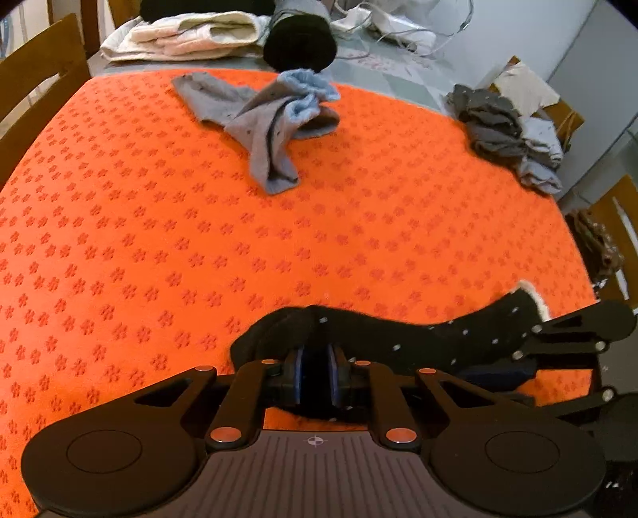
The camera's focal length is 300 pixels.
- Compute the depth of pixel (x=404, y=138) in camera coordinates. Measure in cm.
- The depth is 33.7 cm.
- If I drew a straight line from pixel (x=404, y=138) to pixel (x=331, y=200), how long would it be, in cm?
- Somewhere around 16.8 cm.
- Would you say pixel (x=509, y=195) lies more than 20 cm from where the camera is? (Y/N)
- Y
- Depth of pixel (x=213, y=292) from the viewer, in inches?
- The camera is 7.7 in from pixel (x=213, y=292).
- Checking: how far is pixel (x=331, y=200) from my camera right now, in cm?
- Pixel (x=331, y=200) sits about 25.6 cm away.
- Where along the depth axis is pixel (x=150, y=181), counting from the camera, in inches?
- I'd estimate 8.9 in.
